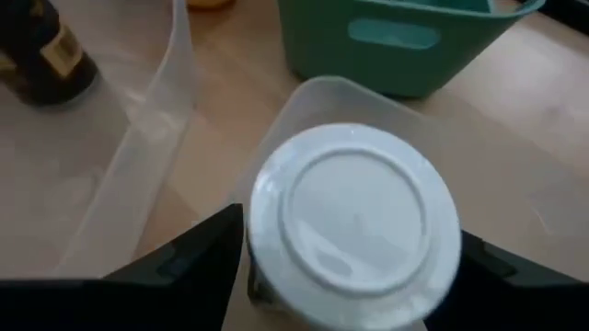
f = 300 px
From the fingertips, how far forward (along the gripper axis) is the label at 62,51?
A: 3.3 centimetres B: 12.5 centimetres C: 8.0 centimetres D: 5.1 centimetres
C
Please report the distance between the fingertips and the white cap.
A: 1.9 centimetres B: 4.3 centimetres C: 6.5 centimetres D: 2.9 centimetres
B
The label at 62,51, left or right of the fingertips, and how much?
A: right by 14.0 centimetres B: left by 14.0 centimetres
B
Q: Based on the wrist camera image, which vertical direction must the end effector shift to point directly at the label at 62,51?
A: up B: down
A
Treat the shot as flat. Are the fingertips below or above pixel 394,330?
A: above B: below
A
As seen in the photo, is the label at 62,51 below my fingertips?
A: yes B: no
B
